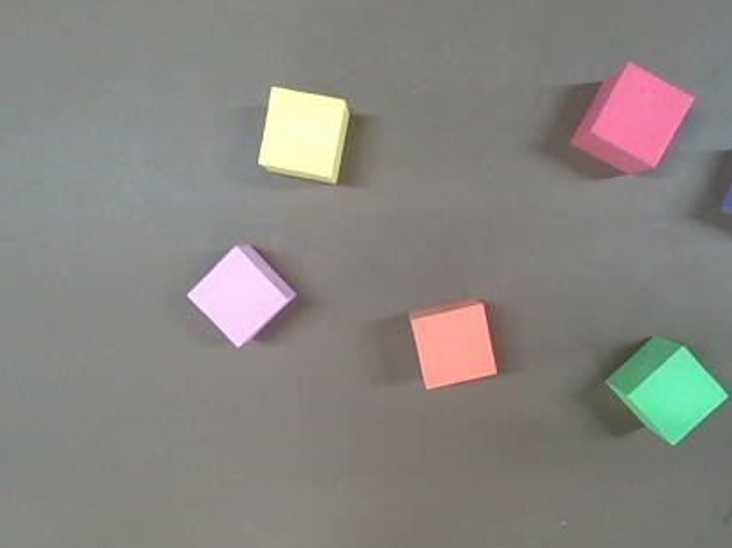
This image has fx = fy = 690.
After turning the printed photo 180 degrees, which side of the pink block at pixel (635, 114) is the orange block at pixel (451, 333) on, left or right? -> Right
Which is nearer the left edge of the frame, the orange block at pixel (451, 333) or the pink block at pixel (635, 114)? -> The orange block
